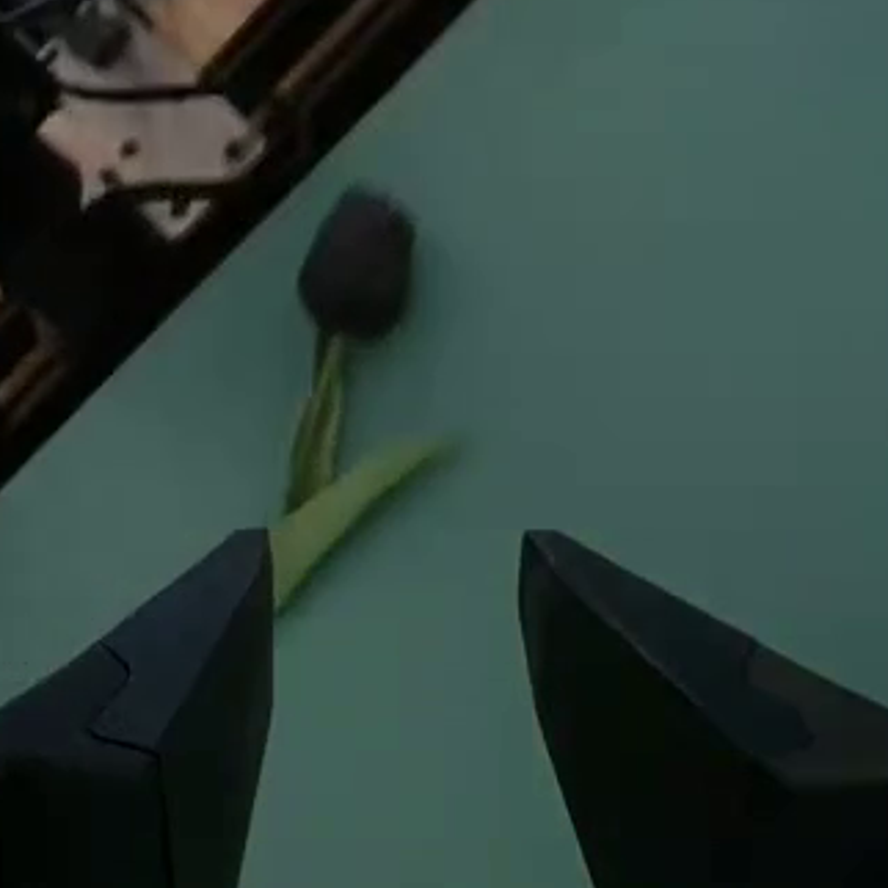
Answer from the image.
Q1. does the gripper's pointing line pass within 0.04 meters of the leaf at [321, 522]
Yes or no?
A1. no

Q2. remaining TCP advance to the dark bloom at [357, 260]? Answer in m.
A2. About 0.18 meters, forward only.

